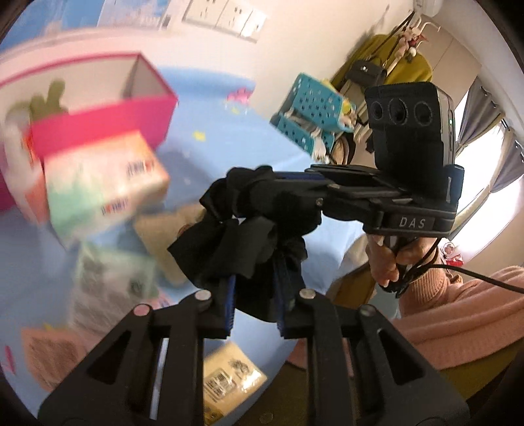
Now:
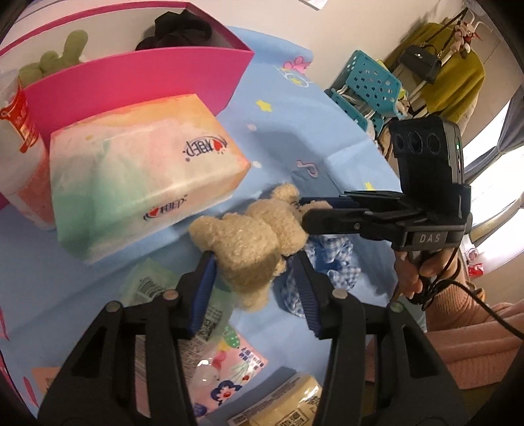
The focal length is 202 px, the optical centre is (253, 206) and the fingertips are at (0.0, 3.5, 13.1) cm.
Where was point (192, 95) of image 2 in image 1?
[135, 133]
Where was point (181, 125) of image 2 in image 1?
[125, 153]
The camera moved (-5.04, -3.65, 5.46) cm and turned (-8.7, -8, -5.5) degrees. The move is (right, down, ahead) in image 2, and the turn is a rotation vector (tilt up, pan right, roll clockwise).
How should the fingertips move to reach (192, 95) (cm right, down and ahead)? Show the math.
In image 1: (135, 133)
Lens distortion: too large to triangulate
Depth by eye ≈ 14.1 cm
Right of the camera ≈ -5.0 cm
Down from the camera ≈ -9.0 cm
Offset = (right, down, depth) - fingertips = (-5.0, -9.0, 14.1) - (0.0, 3.5, 13.1) = (-5.0, -12.5, 1.0) cm
Between the fingers? no
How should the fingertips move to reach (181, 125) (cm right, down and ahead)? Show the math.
In image 1: (125, 153)
Lens distortion: too large to triangulate
Depth by eye ≈ 11.7 cm
Right of the camera ≈ -4.6 cm
Down from the camera ≈ -5.2 cm
Offset = (right, down, depth) - fingertips = (-4.6, -5.2, 11.7) - (0.0, 3.5, 13.1) = (-4.6, -8.7, -1.4) cm
Between the fingers? no
